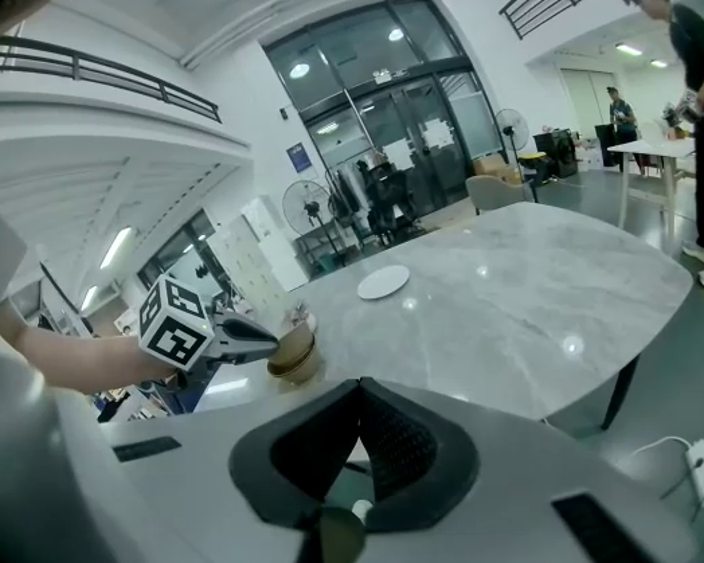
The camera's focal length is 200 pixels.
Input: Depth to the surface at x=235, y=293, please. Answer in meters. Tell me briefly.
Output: I'd say 4.21 m.
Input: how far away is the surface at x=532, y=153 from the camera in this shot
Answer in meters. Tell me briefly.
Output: Maybe 2.62 m.
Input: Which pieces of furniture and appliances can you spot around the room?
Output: Tables, an armchair, standing fans and lockers
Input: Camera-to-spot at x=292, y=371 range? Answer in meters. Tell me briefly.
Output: Around 0.35 m.
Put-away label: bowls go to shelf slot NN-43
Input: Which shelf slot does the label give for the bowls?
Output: The label gives shelf slot NN-43 for the bowls.
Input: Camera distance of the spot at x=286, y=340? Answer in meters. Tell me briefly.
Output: It's about 0.34 m away.
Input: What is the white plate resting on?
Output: The white plate is resting on the grey marble-patterned table.
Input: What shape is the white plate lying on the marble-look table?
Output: Round
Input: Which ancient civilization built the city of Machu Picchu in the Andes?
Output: Machu Picchu was built by the Inca civilization in the fifteenth century.
